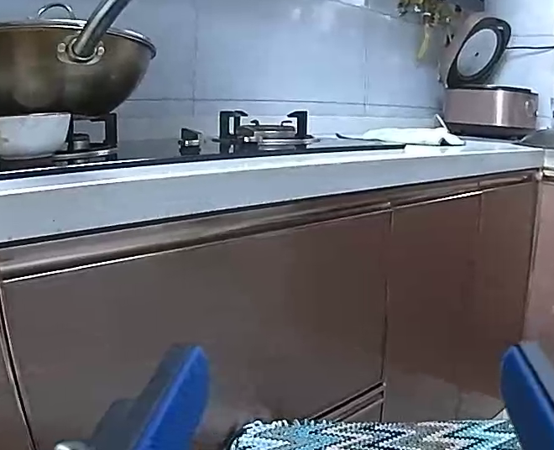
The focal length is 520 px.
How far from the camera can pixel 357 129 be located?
1.531m

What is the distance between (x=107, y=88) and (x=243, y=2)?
2.136 feet

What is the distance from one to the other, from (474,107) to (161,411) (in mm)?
1652

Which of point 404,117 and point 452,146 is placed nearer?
point 452,146

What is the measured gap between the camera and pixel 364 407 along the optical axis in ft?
2.733

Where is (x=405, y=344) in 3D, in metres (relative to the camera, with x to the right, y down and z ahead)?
(0.225, 0.214, 0.880)

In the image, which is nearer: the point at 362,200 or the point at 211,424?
the point at 211,424

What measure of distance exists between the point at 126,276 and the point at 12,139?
0.670ft

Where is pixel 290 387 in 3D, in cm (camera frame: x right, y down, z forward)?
(1.5, 23.0, 70.8)

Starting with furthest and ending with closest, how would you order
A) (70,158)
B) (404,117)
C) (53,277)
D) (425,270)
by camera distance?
(404,117) > (425,270) > (70,158) > (53,277)

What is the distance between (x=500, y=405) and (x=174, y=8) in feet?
4.301

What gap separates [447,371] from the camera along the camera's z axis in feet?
3.315

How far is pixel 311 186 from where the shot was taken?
0.657 metres

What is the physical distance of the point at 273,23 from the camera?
1266mm

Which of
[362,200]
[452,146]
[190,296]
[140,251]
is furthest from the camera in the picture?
[452,146]

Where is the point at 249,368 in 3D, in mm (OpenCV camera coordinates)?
(-38, 184, 651)

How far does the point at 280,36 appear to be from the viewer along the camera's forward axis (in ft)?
4.230

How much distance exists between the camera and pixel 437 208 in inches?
34.32

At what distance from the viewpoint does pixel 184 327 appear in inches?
22.68

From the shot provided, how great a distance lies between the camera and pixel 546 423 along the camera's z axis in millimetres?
87

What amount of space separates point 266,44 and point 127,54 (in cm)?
67.3

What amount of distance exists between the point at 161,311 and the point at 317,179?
0.261 meters

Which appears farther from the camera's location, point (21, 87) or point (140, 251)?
point (21, 87)
